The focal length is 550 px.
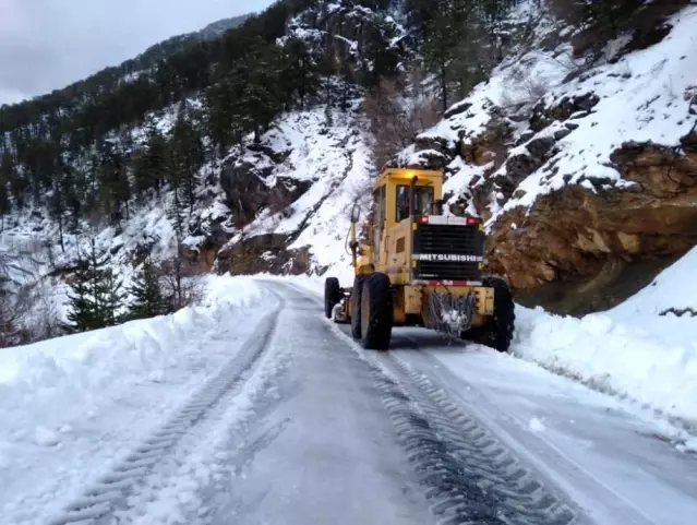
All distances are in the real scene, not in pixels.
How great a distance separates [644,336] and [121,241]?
70494 millimetres

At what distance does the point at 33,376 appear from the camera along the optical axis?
539 centimetres

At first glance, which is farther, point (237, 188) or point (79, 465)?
point (237, 188)

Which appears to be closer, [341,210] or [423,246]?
[423,246]

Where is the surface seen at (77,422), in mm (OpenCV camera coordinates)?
(-2294, 1360, 4652)

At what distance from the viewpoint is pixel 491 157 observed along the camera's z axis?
20656 mm

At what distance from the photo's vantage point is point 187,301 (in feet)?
76.8

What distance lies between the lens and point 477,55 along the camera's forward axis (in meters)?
32.8

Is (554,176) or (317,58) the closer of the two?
(554,176)

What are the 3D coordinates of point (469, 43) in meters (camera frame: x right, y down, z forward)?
(7.32, -13.26, 33.19)

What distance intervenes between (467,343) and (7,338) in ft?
54.4

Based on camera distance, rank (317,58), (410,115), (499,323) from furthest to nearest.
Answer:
(317,58)
(410,115)
(499,323)

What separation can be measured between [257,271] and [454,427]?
44.7 meters

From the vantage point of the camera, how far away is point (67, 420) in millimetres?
4648

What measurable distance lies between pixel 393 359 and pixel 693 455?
14.7ft

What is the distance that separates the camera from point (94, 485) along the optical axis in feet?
11.7

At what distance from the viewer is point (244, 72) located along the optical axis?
6312 centimetres

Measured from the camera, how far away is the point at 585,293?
11.7 metres

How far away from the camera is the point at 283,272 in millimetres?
45219

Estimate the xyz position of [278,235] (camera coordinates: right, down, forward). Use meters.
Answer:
(-6.18, -2.42, 48.59)

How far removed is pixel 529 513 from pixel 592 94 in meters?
12.7

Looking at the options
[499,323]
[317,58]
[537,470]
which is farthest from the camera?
[317,58]

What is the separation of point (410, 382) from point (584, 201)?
6.77 m
